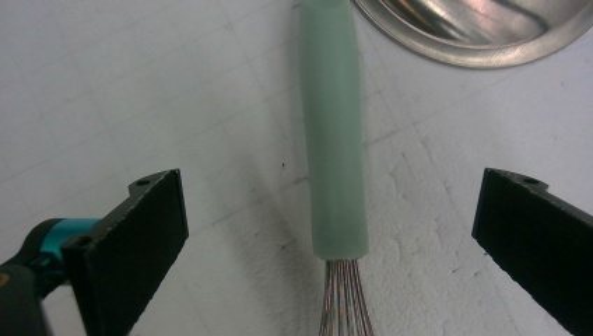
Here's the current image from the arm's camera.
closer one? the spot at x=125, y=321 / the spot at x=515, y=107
Between the spot at x=125, y=321 and the spot at x=515, y=107, the one more in the foreground is the spot at x=125, y=321.

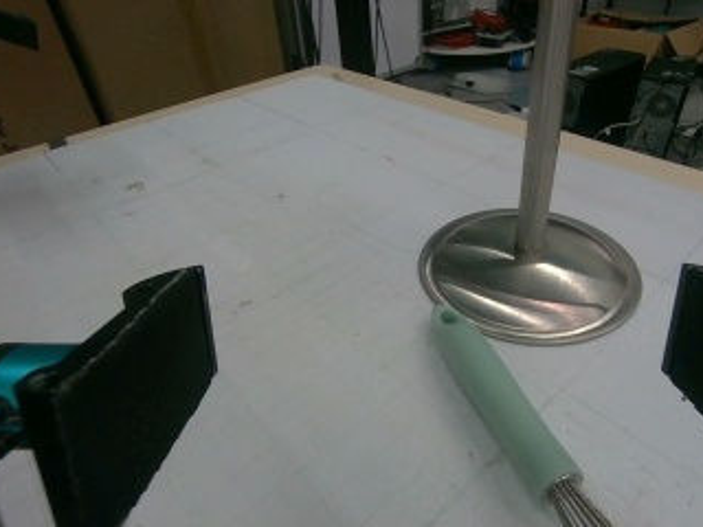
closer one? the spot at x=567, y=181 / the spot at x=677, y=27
Between the spot at x=567, y=181 and the spot at x=677, y=27, the one more in the foreground is the spot at x=567, y=181.

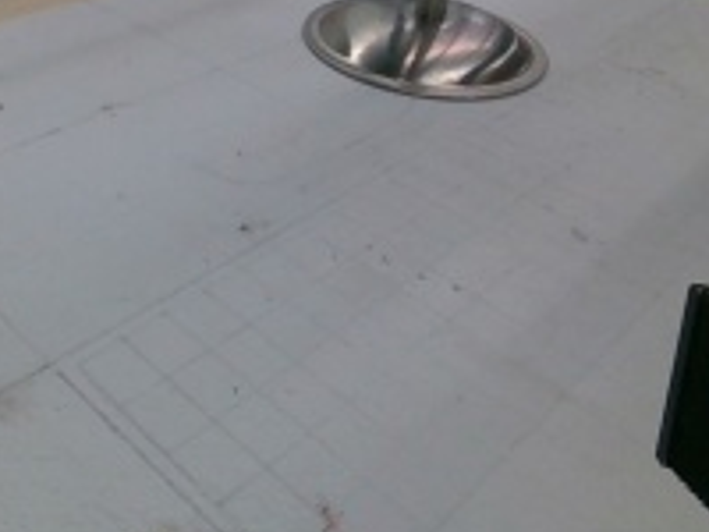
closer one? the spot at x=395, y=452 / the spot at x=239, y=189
Between the spot at x=395, y=452 and the spot at x=239, y=189, the one more in the foreground is the spot at x=395, y=452.

